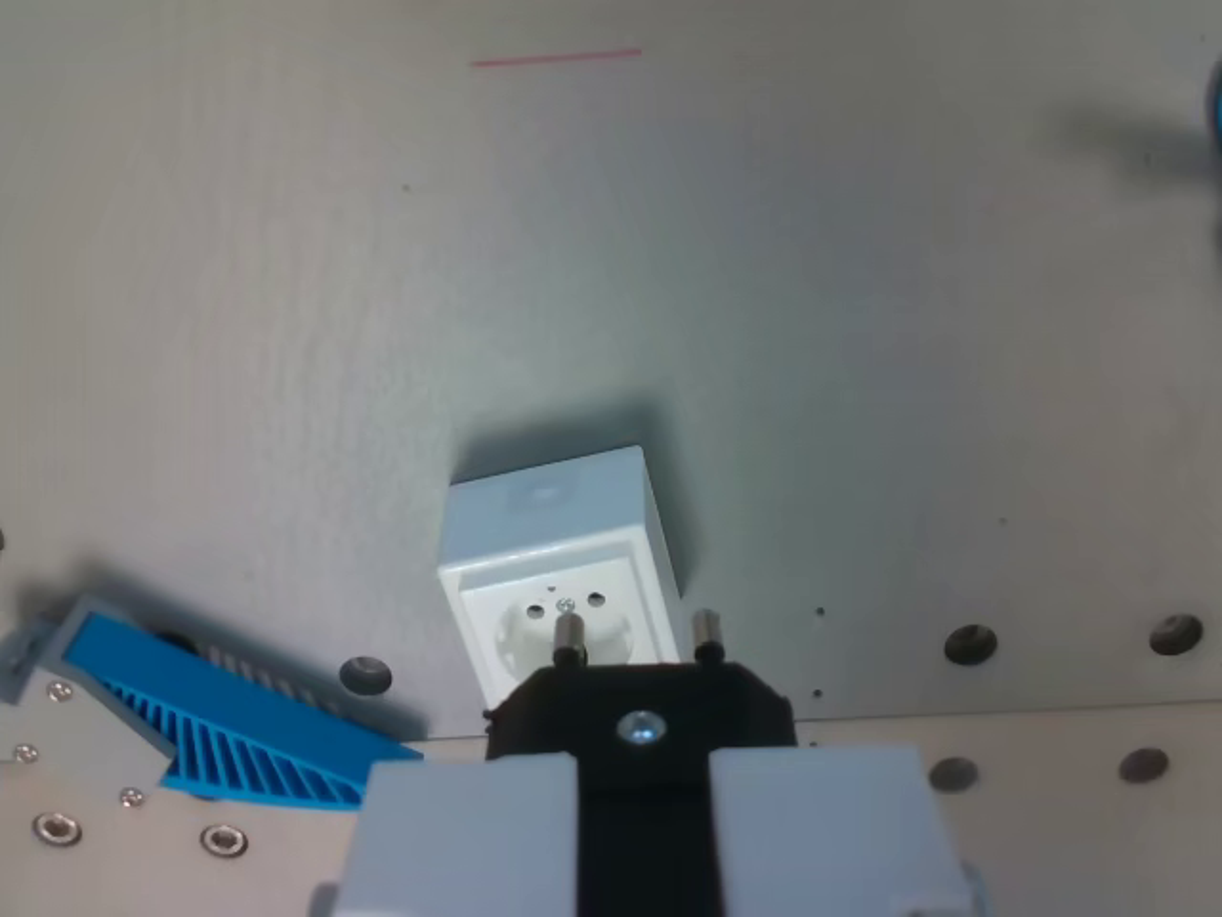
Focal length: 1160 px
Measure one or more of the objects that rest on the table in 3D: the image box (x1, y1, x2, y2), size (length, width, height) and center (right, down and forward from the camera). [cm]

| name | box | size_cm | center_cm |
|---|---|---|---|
| white power socket | [439, 447, 678, 707] | [6.2, 5.2, 5.0] | [-1.3, 3.3, 35.3] |

